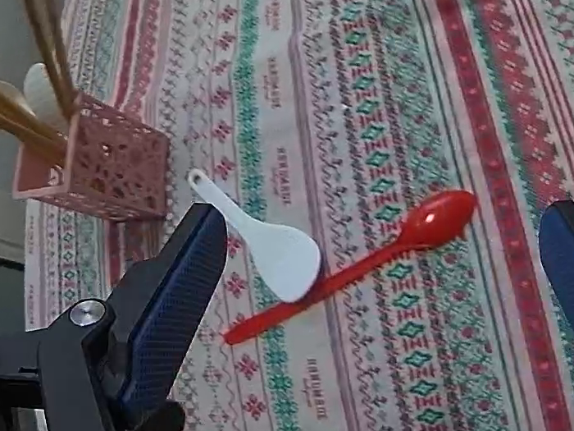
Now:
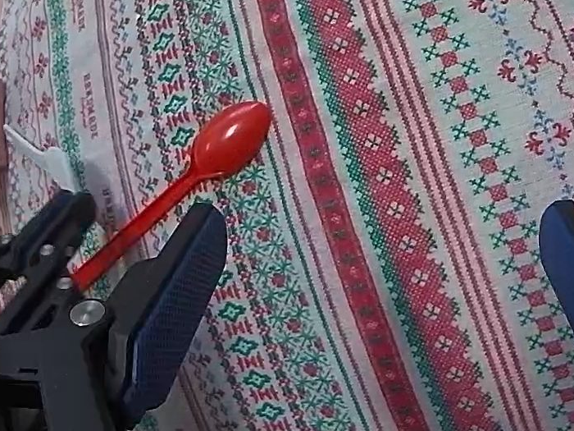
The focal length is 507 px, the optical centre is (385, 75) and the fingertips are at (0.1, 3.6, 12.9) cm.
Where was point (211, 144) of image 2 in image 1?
[421, 222]
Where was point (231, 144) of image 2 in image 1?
[439, 223]
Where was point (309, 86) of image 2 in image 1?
[511, 182]
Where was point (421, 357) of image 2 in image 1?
out of view
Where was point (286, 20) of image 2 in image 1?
[493, 130]
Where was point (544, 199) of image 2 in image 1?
out of view
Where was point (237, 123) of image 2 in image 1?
[446, 206]
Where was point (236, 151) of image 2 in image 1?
[444, 229]
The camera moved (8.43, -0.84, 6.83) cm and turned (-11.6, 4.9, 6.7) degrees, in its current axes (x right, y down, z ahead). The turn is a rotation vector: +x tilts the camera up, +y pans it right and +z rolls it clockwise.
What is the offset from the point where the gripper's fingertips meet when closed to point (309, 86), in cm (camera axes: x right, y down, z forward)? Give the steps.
In image 1: (511, 182)
Lens distortion: small
Without the rotation = (511, 182) rotated by (11.6, -4.9, -6.7) degrees = (469, 65)
Shift in x = 469 - 309 = 160 px
Pixels from centre = 469 - 385 = 84 px
Depth = (focal length * move right - pixels from centre * move ahead) / shift = (507 * 8.43 - 84 * 6.83) / 160 = (4274.01 - 573.72) / 160 = 3700.29 / 160 = 23.1 cm
Right of the camera = (x - centre x) * depth / focal length = (309 - 385) * 23.1 / 507 = -3.5 cm
Down from the camera = (y - centre y) * depth / focal length = (86 - 75) * 23.1 / 507 = 0.5 cm
Offset = (right, down, depth) - fingertips = (-3.5, 0.5, 23.1) - (0.1, 3.6, 12.9) = (-3.6, -3.1, 10.2) cm
If I closed now, would that point be between the fingertips? no
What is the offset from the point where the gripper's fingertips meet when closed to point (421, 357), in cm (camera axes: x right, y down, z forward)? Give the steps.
In image 1: out of view, so can't triangulate
Estimated depth ~ 18.7 cm
Right of the camera ~ 1.5 cm
Down from the camera ~ 11.7 cm
Offset = (right, down, depth) - fingertips = (1.5, 11.7, 18.7) - (0.1, 3.6, 12.9) = (1.4, 8.1, 5.8) cm
If I closed now, would that point be between the fingertips? no
